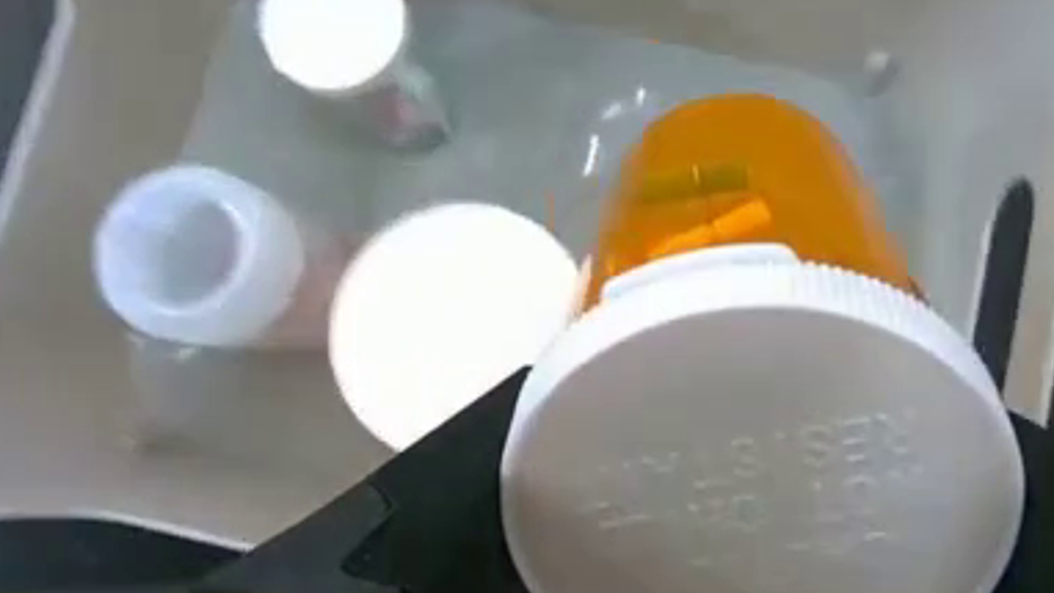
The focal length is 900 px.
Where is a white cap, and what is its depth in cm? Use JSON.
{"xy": [456, 296], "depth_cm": 14.7}
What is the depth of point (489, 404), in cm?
9.3
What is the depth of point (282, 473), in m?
0.206
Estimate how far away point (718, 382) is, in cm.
7.1
